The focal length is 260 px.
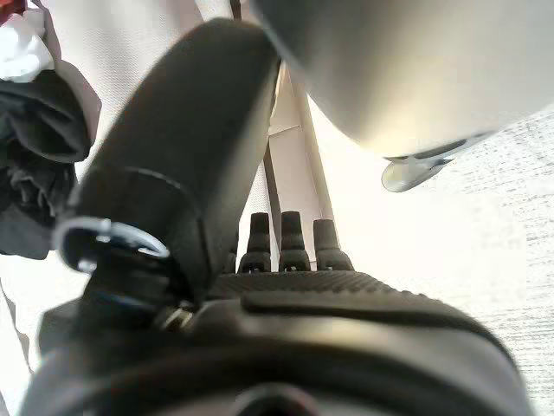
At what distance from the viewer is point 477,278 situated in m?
0.201
